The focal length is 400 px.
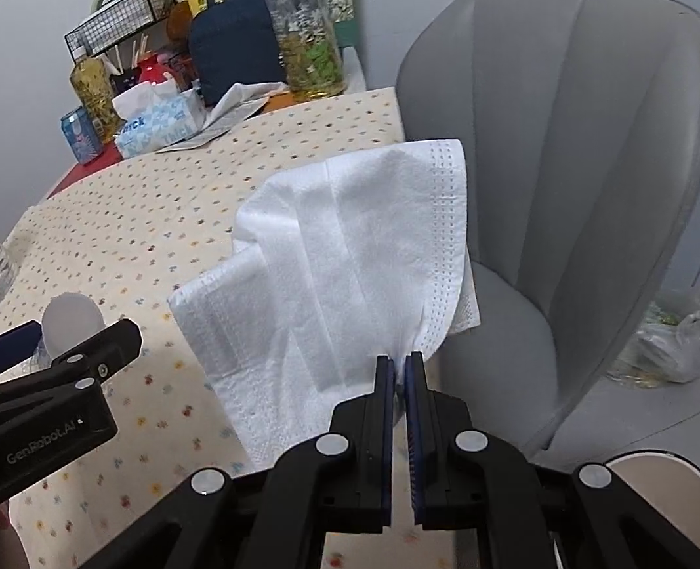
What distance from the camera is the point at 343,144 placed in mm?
419

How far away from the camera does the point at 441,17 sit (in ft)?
1.634

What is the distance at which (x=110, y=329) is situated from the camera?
0.151 meters

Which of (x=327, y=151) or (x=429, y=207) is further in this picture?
(x=327, y=151)

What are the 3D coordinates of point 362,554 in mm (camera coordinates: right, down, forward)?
(2, 120, 151)

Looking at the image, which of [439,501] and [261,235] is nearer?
[439,501]

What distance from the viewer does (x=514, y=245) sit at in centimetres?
58.2

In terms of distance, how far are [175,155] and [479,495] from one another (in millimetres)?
573

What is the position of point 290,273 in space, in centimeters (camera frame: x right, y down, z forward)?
(-1.8, -0.3, 12.5)

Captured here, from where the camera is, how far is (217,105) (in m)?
0.591

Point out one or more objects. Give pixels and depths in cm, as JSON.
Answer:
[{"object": "white paper tissue", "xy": [341, 270], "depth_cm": 12.2}]

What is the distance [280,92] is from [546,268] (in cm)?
50.4

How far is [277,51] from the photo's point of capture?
1.845ft

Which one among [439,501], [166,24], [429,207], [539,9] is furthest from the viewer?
[166,24]

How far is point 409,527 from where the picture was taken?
0.512 ft

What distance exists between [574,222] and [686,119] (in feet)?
0.704

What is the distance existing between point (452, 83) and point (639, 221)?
13.55 inches

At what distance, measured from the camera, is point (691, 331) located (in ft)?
2.107
